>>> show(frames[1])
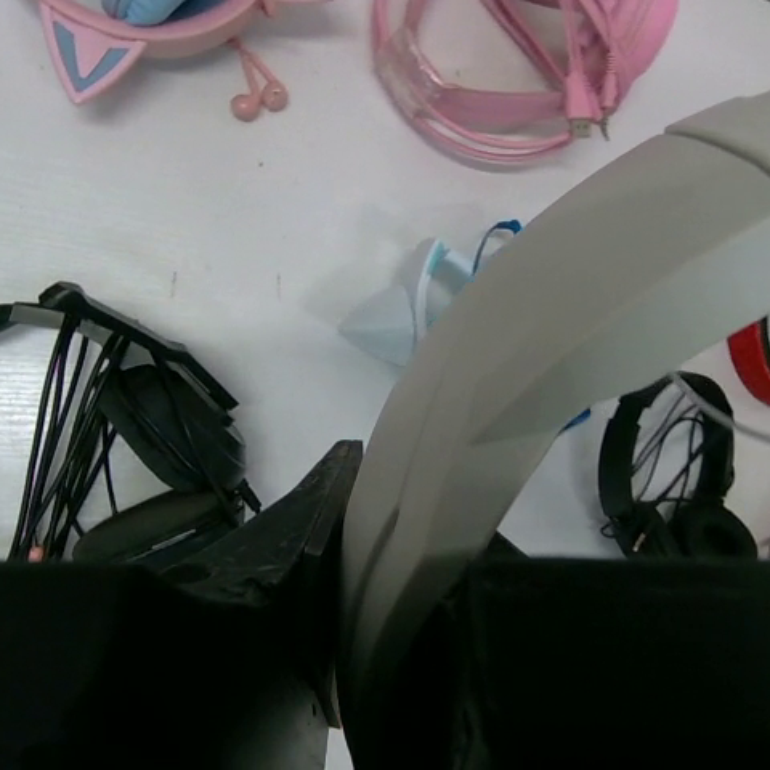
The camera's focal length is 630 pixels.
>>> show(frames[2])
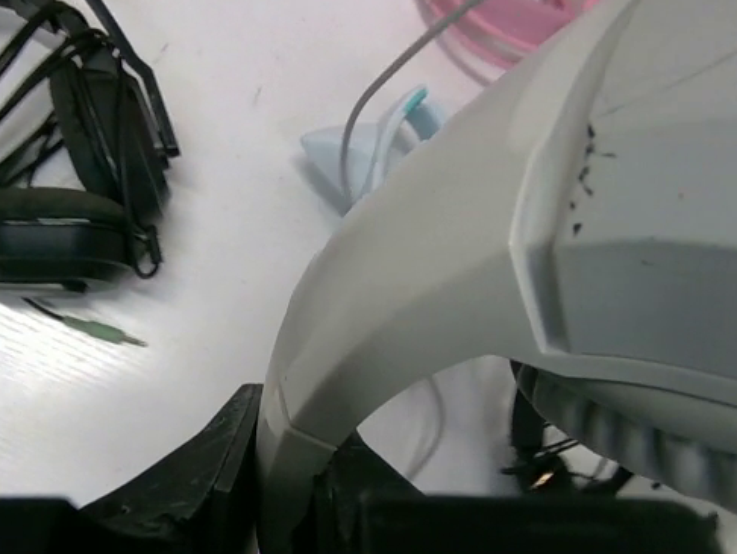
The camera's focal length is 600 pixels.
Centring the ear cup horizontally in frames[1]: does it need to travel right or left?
right

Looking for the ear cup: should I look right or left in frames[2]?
left

